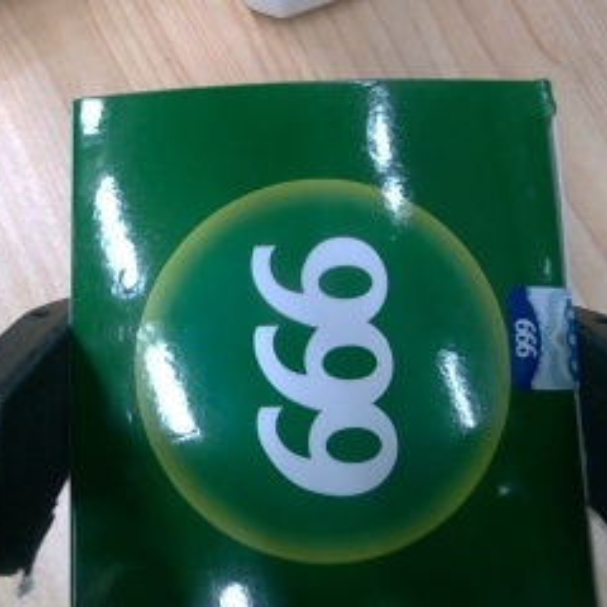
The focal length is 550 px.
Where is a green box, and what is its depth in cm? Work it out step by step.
Location: (327, 459)
Endpoints: (76, 345), (571, 341)
Size in the image = sqrt((571 - 76)^2 + (345 - 341)^2) = 495 px
Real size: about 7.4 cm
Distance from the camera = focal length * real size / size in the image = 550 * 7.4 / 495 = 8.2 cm
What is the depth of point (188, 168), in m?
0.084
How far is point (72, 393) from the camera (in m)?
0.082
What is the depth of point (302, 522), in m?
0.078
